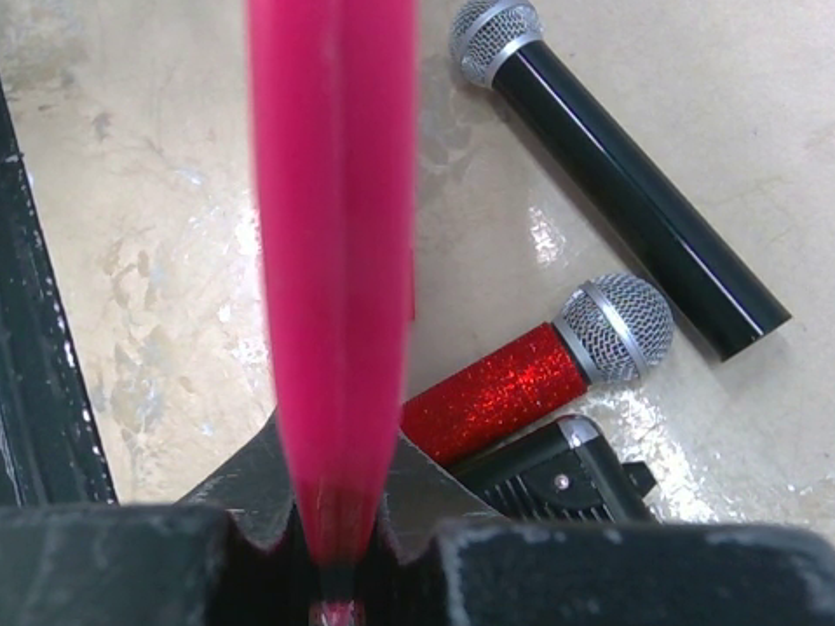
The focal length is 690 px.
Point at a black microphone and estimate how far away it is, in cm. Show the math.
Position in the image: (499, 51)
Edges: (468, 4), (750, 343)
Size in the image = √((750 − 468)² + (343 − 4)²) = 441 px
Actual size ≈ 22.1 cm
Depth = focal length × actual size ÷ size in the image = 690 × 22.1 ÷ 441 = 34.6 cm
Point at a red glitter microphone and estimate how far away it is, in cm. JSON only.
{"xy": [612, 330], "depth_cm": 30.1}
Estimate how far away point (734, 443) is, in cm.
31.6
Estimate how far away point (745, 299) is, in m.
0.303
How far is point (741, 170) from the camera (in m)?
0.345
